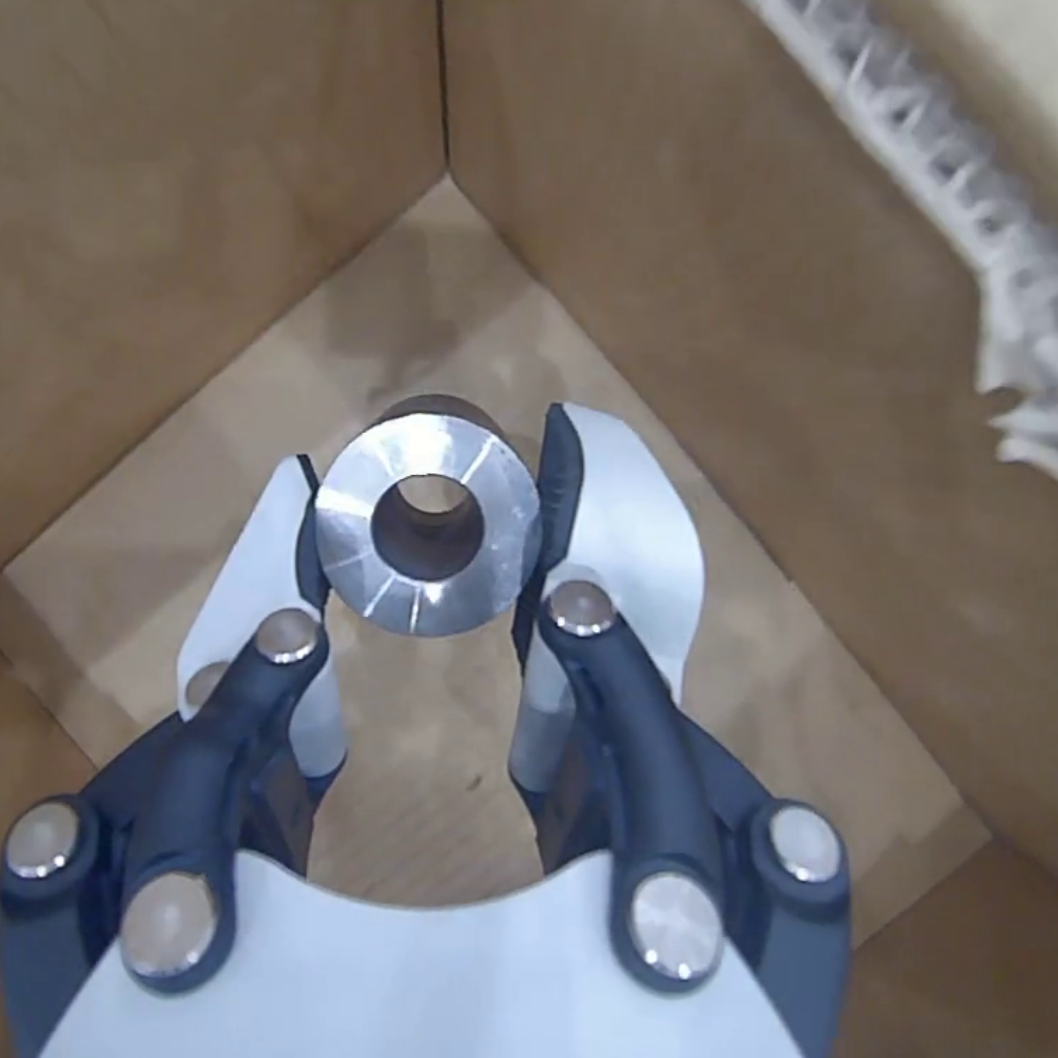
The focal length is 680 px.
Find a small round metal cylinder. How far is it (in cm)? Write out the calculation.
Position in the image: (391, 537)
Edges: (339, 594), (518, 455)
Apparent size = sqrt((518 - 339)^2 + (594 - 455)^2) = 227 px
True size: about 3.5 cm
Distance = focal length * true size / apparent size = 680 * 3.5 / 227 = 10.5 cm
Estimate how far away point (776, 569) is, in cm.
22.2
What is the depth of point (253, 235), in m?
0.166
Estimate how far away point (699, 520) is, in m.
0.222
